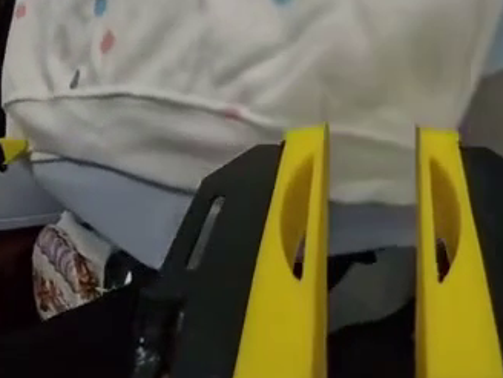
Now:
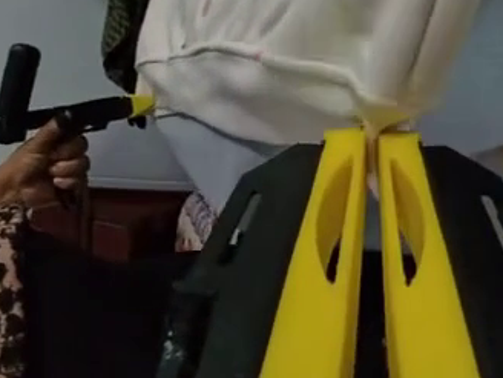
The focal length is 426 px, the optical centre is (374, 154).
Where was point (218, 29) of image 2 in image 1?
[139, 74]
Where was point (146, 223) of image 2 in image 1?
[0, 270]
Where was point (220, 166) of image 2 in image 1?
[146, 219]
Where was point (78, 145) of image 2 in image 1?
out of view
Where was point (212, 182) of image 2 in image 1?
[133, 234]
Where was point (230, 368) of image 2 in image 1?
on the gripper
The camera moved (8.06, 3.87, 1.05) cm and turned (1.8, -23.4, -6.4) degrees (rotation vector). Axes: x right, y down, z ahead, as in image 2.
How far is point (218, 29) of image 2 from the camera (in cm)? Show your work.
Same point in image 1: (139, 74)
Lens distortion: too large to triangulate
Depth by eye ~ 30.6 cm
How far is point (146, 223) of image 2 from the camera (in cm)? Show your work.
Same point in image 1: (0, 270)
Lens distortion: too large to triangulate
Depth by eye ~ 112.4 cm
